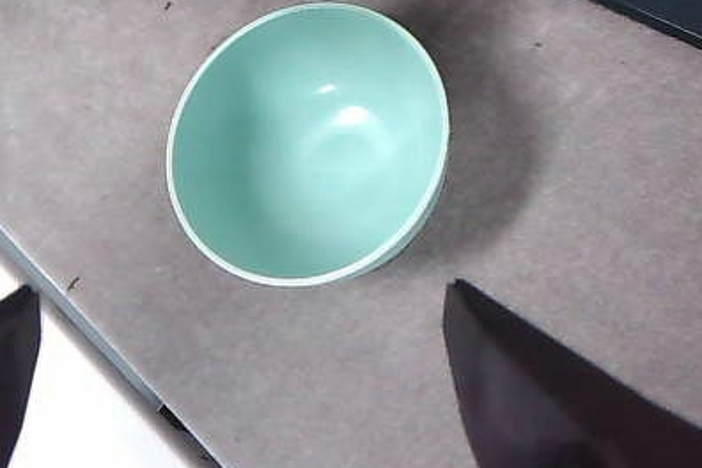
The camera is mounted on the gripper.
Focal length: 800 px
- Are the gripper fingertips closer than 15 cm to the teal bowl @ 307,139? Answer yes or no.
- No.
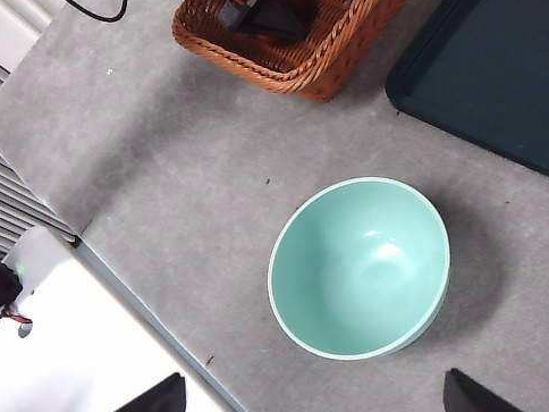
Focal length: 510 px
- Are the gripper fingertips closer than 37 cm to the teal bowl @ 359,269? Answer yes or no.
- Yes.
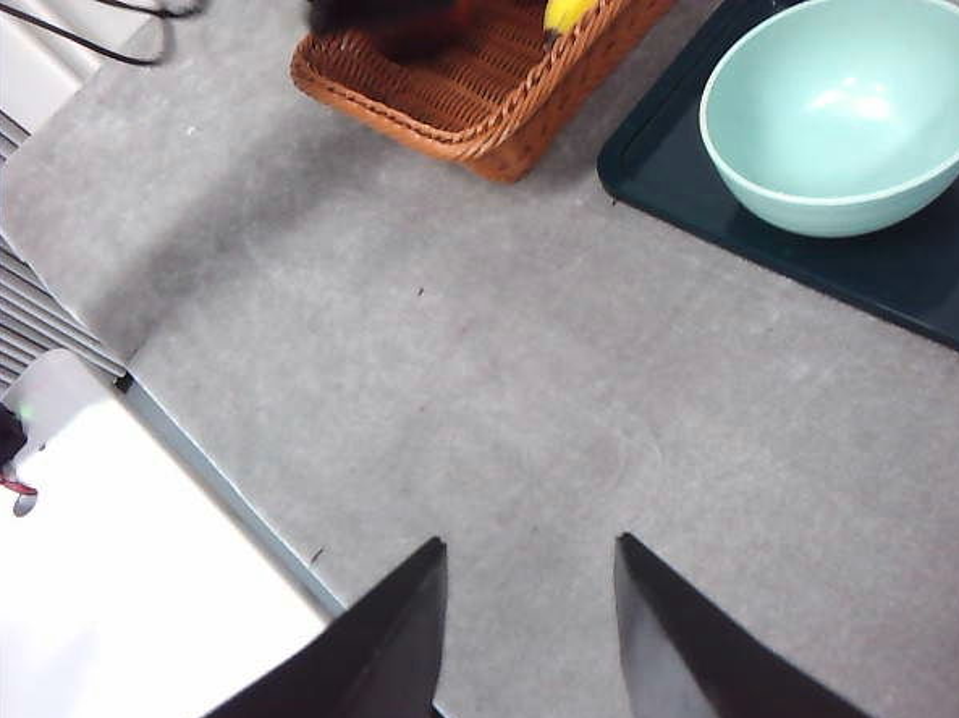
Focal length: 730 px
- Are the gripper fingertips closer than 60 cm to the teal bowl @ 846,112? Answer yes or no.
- Yes.
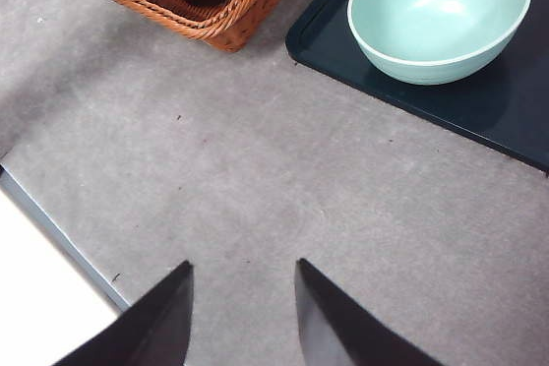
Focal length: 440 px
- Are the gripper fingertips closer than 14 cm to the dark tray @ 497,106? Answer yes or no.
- No.
